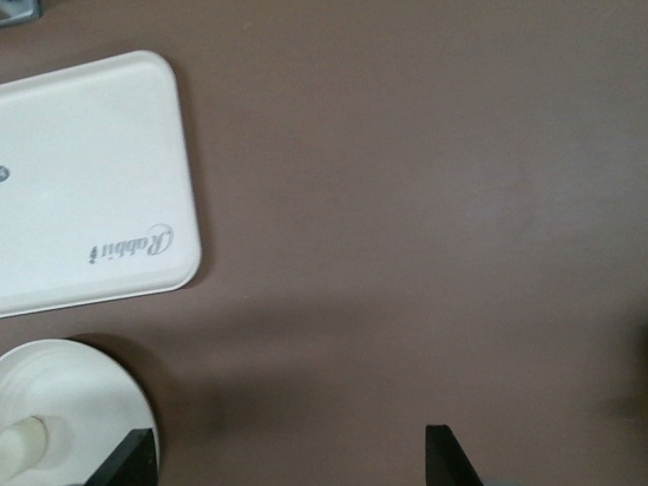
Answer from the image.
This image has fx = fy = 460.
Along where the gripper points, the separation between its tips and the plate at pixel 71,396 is 0.265 metres.
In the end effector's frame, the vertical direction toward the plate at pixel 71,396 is down.
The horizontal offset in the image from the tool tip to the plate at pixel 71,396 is 0.227 metres to the left.
